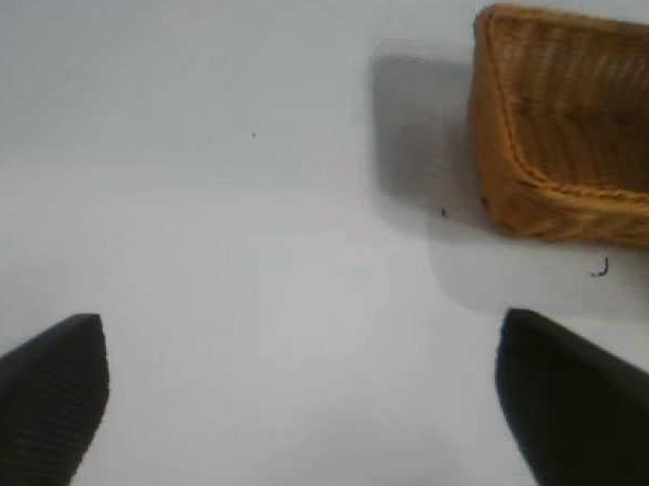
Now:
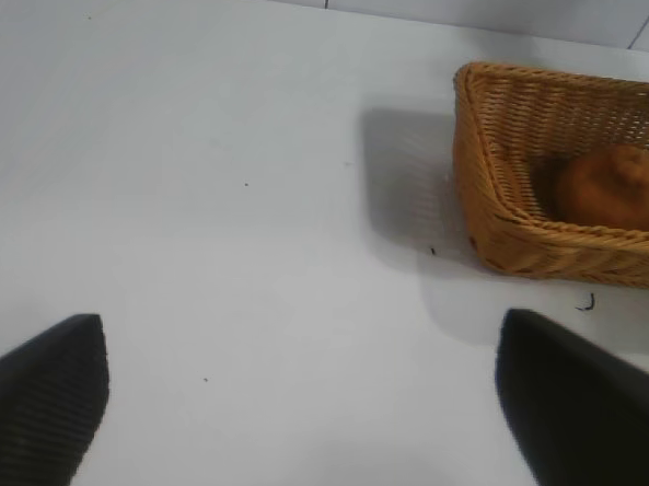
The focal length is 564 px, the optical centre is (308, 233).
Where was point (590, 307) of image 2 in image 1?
[603, 272]
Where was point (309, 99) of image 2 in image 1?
[315, 43]
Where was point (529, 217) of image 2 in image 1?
[547, 180]
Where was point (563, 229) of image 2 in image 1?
[582, 193]
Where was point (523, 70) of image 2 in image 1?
[549, 13]
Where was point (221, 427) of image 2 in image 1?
[220, 393]
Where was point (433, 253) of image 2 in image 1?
[444, 214]
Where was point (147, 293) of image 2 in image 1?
[144, 254]
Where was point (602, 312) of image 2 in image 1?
[615, 278]
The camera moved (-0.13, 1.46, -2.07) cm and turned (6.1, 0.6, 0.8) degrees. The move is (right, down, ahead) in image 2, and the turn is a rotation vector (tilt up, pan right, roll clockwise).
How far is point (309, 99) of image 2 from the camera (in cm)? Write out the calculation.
Match in image 1: (315, 43)
Lens distortion: small
With the camera's turn undone = (315, 43) rotated by (-6.1, -0.6, -0.8) degrees = (307, 108)
Disparity in y = 108 − 99 = 9 px, too small to triangulate
Estimated depth ≈ 58.3 cm
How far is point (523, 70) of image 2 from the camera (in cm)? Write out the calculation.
Match in image 1: (549, 13)
Lens distortion: small
With the camera's turn undone = (549, 13) rotated by (-6.1, -0.6, -0.8) degrees = (531, 77)
Disparity in x = 531 − 523 = 8 px, too small to triangulate
Estimated depth ≈ 49.5 cm
